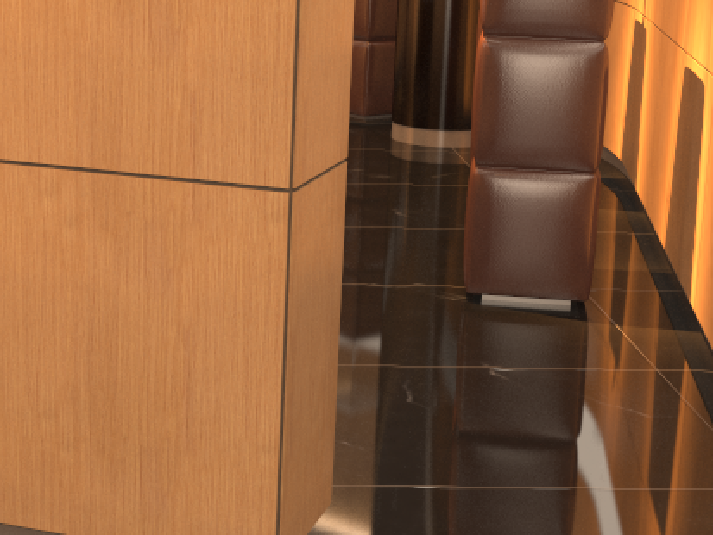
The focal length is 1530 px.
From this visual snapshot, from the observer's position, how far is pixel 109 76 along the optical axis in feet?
10.3

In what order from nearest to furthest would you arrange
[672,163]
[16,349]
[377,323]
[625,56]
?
[16,349] < [377,323] < [672,163] < [625,56]

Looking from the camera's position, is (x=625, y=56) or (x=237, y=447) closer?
(x=237, y=447)

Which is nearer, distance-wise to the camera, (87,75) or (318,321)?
(87,75)

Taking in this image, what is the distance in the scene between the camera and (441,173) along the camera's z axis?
8.31 metres

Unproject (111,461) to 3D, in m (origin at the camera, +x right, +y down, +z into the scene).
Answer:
(-0.53, 0.42, 3.34)

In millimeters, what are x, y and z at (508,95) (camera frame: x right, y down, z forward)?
(555, -630, 5597)

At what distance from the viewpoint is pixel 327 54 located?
10.5 feet

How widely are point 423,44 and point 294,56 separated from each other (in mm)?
6055

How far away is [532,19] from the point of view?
5528 mm

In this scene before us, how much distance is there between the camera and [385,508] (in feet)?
12.8

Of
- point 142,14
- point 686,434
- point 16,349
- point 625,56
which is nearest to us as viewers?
point 142,14

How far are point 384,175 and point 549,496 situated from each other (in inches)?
169

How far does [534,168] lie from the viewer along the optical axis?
5680 millimetres

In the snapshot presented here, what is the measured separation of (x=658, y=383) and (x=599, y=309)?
852 millimetres

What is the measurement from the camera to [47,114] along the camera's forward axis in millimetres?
3195

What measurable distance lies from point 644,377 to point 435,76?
4.24 meters

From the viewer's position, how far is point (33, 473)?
3.40 m

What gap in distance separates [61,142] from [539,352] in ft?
8.08

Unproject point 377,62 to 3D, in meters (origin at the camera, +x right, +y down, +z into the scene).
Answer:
(0.13, -1.32, 9.85)

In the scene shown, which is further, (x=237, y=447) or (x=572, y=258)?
(x=572, y=258)

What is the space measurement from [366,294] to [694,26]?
1610 millimetres

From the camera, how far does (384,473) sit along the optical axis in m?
4.14
